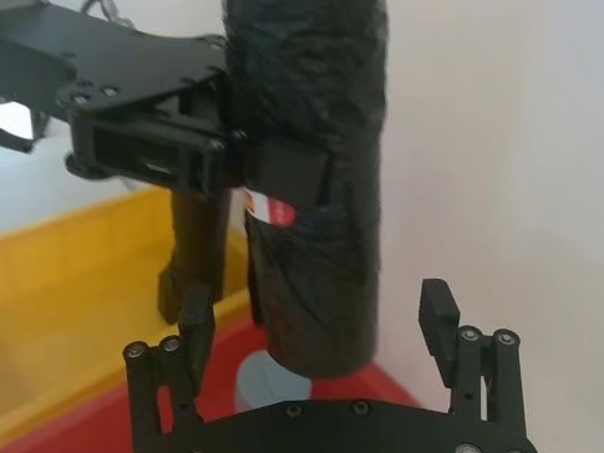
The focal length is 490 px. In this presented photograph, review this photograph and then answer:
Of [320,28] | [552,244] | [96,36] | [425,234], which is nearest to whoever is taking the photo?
[320,28]

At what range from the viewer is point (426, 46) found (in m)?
0.261

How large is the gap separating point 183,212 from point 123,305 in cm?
16.1

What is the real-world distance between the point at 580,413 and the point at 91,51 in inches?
11.44

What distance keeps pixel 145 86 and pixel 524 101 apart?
0.177 metres

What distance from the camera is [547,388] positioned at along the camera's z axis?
0.275 m

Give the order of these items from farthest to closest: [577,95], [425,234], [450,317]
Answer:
[425,234] > [577,95] > [450,317]

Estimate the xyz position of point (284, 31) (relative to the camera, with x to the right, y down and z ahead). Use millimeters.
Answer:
(-5, -51, 125)

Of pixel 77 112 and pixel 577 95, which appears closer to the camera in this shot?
pixel 77 112

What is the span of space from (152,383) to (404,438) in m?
0.074

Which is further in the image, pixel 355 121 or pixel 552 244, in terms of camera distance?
pixel 552 244

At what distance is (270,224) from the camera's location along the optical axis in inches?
6.25

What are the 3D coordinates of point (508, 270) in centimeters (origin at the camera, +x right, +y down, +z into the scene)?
(11.2, 2.4, 26.9)

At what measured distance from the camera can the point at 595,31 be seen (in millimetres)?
202

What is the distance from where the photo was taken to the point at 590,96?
0.212 metres

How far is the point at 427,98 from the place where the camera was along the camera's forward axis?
0.889 ft

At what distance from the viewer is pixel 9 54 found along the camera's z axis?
170 millimetres

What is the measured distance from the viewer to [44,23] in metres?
0.185

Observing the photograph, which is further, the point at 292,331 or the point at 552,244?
the point at 552,244

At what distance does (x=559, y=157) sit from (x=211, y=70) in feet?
0.547

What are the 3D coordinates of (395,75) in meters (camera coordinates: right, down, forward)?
(0.054, -0.088, 0.281)

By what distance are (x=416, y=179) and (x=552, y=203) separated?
7.8cm

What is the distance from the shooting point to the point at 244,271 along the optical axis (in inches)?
17.31
